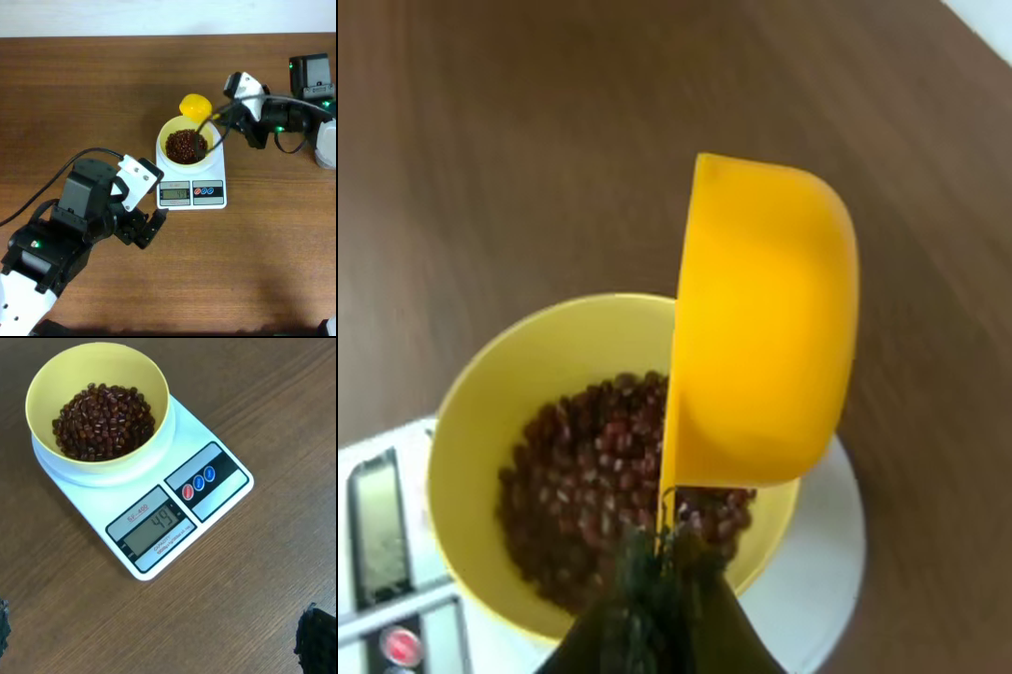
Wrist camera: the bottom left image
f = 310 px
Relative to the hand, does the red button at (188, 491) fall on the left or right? right
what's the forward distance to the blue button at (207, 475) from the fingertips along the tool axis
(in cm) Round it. approximately 22 centimeters
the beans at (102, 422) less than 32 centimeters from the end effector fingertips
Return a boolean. true
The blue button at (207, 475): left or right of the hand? right
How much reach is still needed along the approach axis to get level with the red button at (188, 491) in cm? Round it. approximately 21 centimeters
